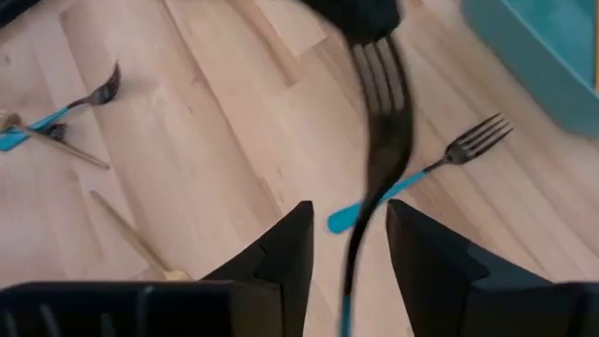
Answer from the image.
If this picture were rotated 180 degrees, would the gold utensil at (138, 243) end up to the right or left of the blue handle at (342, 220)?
right
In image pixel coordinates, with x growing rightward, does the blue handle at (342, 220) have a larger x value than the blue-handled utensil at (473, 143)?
no
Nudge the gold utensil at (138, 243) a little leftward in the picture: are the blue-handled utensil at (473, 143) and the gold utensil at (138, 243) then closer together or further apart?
further apart
